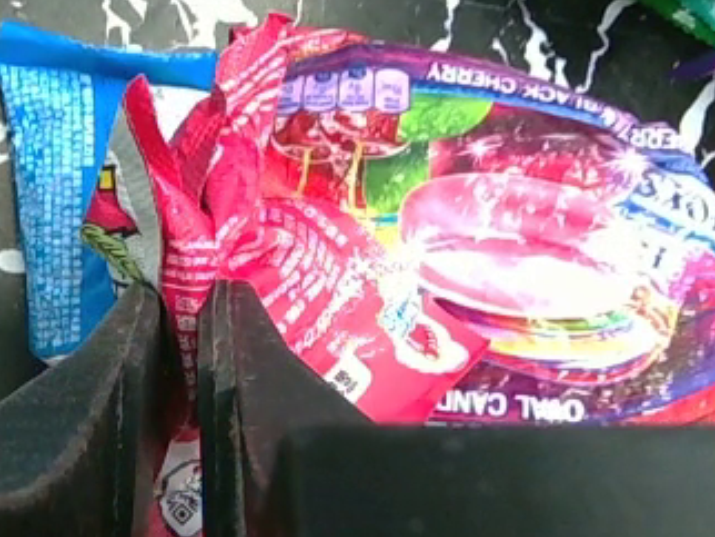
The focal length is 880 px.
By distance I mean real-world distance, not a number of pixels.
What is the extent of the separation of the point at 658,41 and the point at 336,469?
0.279m

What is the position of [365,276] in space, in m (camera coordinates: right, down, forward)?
(0.001, 0.001, 0.168)

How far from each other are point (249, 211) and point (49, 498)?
0.095 m

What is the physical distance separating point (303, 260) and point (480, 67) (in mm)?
77

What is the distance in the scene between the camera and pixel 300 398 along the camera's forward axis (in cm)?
9.2

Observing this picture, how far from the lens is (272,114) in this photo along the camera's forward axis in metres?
0.155

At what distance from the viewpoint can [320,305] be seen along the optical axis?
161mm

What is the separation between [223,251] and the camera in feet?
0.461

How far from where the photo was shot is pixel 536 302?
0.660 feet

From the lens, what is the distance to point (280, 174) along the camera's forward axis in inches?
7.95

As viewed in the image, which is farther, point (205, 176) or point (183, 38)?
point (183, 38)

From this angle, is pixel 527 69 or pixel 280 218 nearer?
pixel 280 218

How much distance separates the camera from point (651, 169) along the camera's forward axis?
0.204 metres

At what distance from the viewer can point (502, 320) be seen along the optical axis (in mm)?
202

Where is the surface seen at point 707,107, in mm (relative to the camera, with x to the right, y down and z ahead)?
(112, -52, 295)

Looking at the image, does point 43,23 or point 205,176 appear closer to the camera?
point 205,176

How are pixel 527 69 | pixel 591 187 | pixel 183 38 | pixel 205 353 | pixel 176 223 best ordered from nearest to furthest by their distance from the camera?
1. pixel 205 353
2. pixel 176 223
3. pixel 591 187
4. pixel 183 38
5. pixel 527 69

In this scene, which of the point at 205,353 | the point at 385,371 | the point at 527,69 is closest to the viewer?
the point at 205,353

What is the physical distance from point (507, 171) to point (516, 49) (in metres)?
0.082

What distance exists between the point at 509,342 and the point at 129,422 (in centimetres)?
11.9

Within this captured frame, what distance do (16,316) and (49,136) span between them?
4.9 cm

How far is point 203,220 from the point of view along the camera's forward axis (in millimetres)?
139

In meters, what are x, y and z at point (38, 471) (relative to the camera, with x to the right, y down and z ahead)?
(-0.025, 0.016, 0.067)
